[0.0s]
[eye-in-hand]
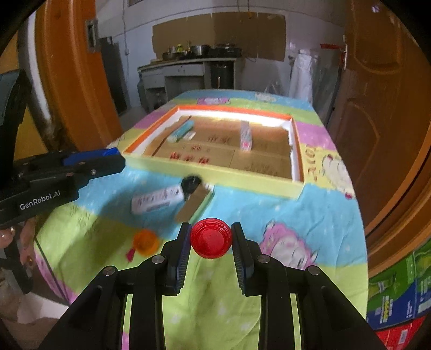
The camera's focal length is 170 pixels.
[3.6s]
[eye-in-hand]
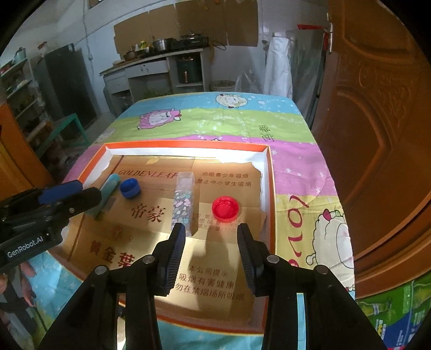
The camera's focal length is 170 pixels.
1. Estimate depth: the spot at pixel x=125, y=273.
69 mm
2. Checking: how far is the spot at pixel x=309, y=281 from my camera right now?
63 mm
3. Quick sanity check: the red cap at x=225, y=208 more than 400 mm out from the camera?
nope
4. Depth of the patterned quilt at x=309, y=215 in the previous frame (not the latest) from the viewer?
192 mm
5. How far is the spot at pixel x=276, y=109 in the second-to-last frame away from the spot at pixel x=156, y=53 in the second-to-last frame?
2341 mm
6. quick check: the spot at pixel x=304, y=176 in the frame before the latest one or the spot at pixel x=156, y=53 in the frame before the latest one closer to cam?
the spot at pixel x=304, y=176 in the frame before the latest one
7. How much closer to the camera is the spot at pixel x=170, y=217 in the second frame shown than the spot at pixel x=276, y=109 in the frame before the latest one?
259 mm
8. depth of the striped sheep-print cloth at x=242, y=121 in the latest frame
333 mm
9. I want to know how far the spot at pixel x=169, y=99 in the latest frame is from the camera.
463 mm
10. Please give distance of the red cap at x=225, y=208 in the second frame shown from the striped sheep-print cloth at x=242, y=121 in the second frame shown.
224 mm
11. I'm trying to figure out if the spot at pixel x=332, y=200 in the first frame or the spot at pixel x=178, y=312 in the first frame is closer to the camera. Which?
the spot at pixel x=178, y=312 in the first frame
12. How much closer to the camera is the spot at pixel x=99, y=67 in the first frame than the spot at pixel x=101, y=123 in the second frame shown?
1654 mm
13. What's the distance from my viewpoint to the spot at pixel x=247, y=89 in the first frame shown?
1800 mm
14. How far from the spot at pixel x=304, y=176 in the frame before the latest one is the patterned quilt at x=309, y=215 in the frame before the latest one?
53 mm
